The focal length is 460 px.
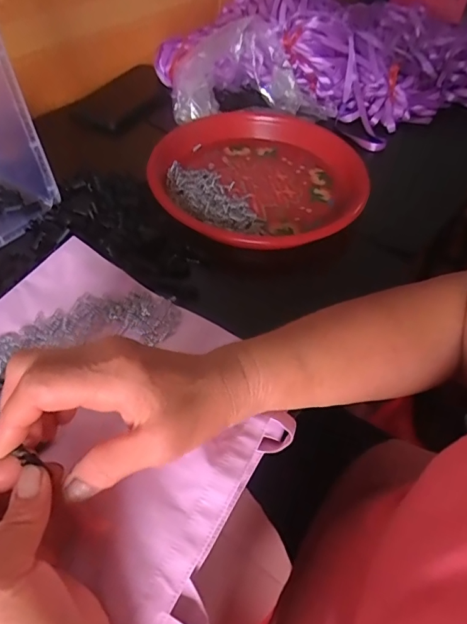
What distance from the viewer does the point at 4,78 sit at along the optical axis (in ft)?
1.26

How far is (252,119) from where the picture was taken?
1.903 ft

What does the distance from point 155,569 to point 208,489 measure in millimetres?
53

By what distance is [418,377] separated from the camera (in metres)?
0.35

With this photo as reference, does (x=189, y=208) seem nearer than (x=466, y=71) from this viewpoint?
Yes

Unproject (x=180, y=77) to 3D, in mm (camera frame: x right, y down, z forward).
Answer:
(-67, -298, 585)

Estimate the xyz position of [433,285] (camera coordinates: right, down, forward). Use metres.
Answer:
(0.162, -0.021, 0.372)

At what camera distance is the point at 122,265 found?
42.1 cm

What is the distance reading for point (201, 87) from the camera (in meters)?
0.57

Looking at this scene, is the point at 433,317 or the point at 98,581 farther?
the point at 433,317

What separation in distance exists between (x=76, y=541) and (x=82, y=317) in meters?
0.18

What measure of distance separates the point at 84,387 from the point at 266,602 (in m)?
0.90

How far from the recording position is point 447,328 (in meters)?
0.34

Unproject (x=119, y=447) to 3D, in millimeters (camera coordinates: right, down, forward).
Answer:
(-61, 72, 244)

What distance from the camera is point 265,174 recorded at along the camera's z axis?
0.54m

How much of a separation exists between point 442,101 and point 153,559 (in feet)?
2.26

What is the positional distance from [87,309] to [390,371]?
0.25 meters

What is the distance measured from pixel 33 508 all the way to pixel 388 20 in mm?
833

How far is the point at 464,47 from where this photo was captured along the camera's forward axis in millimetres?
697

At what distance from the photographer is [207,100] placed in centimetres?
57.9

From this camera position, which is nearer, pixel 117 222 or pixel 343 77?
pixel 117 222

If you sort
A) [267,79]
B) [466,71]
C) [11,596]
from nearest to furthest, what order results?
[11,596] < [267,79] < [466,71]

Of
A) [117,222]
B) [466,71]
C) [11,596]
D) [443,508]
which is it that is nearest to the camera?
[11,596]
